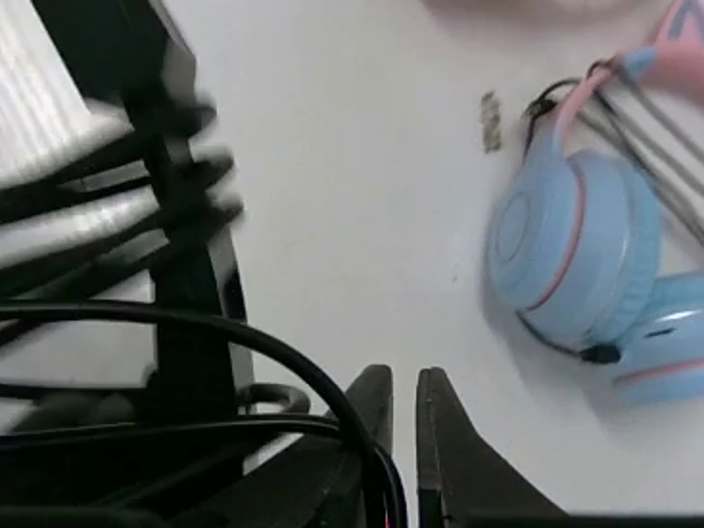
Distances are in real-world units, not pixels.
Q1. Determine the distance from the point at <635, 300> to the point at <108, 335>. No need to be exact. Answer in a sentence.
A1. The vector from the point at <635, 300> to the point at <108, 335> has a length of 22 centimeters.

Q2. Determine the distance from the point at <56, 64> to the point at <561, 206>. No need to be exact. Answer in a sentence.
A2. The vector from the point at <56, 64> to the point at <561, 206> has a length of 22 centimeters.

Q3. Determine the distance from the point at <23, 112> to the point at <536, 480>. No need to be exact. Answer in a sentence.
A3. The vector from the point at <23, 112> to the point at <536, 480> has a length of 28 centimeters.

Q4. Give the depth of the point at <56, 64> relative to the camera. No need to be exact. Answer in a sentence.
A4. From the lens, the point at <56, 64> is about 33 centimeters away.

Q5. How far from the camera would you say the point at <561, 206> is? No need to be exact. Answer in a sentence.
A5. From the lens, the point at <561, 206> is about 30 centimeters away.

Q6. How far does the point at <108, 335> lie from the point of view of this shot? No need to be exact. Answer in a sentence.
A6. Seen from the camera, the point at <108, 335> lies at a depth of 32 centimeters.

